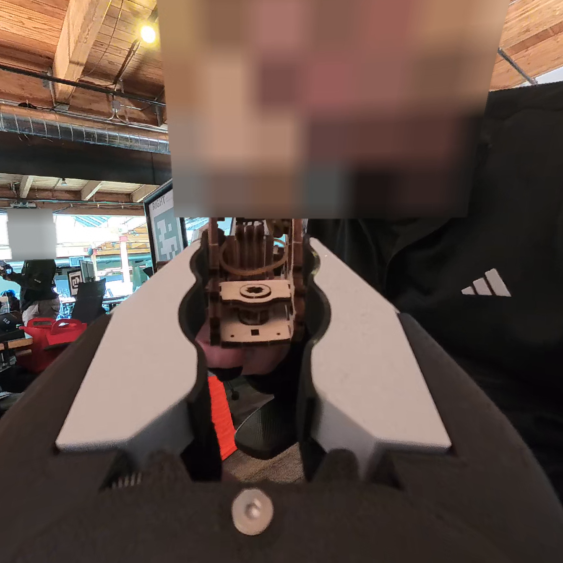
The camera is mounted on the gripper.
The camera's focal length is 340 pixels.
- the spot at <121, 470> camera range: 2.4 in
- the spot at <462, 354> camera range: 12.6 in
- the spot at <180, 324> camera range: 3.4 in
